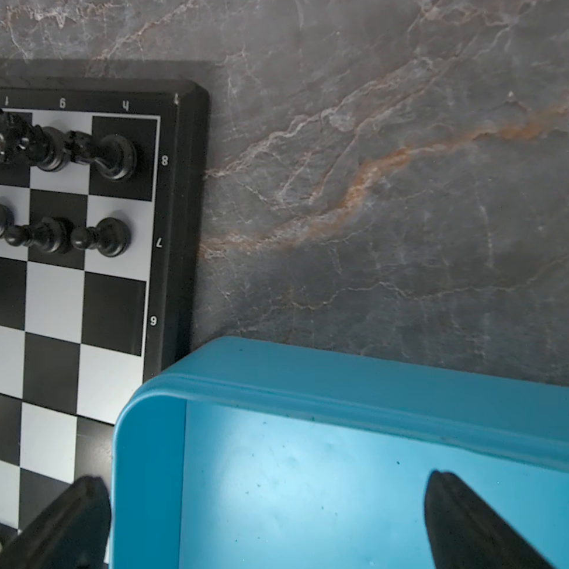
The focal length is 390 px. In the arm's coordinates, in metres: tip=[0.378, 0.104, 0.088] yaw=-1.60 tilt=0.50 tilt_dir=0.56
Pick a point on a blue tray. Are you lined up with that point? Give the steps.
Blue tray: at (279, 450)
Going straight down, the gripper lands at: (312, 385)
Gap right in the image ≈ -0.015 m
Gap up in the image ≈ -0.028 m
Image right, in the arm's axes = (cos(yaw), sin(yaw)) = (cos(-1.60), sin(-1.60)) = (-0.029, -1.000)
Image up, in the arm's axes = (-sin(yaw), cos(yaw)) = (1.000, -0.029)
Move = gap right × image right + gap up × image up = -0.015 × (-0.029, -1.000) + (-0.028) × (1.000, -0.029) = (-0.028, 0.016) m
Goal = tip + move = (0.378, 0.104) + (-0.028, 0.016) = (0.350, 0.120) m
Length of the move = √((-0.028)² + 0.016²) = 0.032 m
Lined up (within 0.02 m)? 0.032 ≥ 0.02, so no
